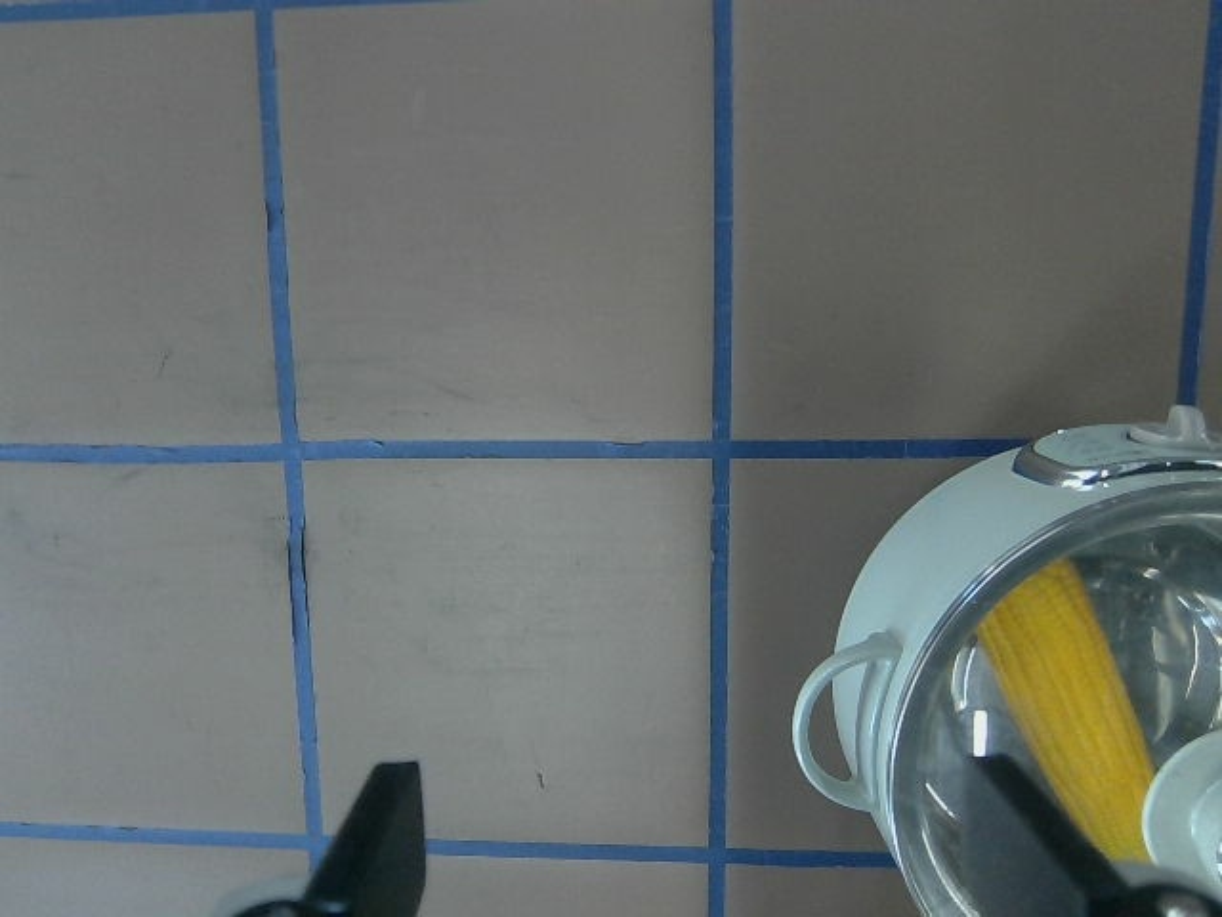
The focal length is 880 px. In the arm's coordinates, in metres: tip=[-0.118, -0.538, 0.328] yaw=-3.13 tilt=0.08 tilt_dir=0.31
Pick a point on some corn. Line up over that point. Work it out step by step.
Corn: at (1045, 644)
Where the gripper would land: (687, 489)
Error right in the picture ≈ 0.154 m
Error up in the picture ≈ -0.053 m
Picture right, in the arm's axes = (cos(yaw), sin(yaw)) = (cos(-3.13), sin(-3.13)) = (-1.000, -0.012)
Picture up, in the arm's axes = (-sin(yaw), cos(yaw)) = (0.012, -1.000)
Move = error right * picture right + error up * picture up = 0.154 * (-1.000, -0.012) + (-0.053) * (0.012, -1.000) = (-0.155, 0.051) m
Target = tip + move = (-0.118, -0.538) + (-0.155, 0.051) = (-0.273, -0.487) m
Distance to move = sqrt((-0.155)^2 + 0.051^2) = 0.163 m
Lined up to begin with (within 0.02 m)? 0.163 >= 0.02, so no
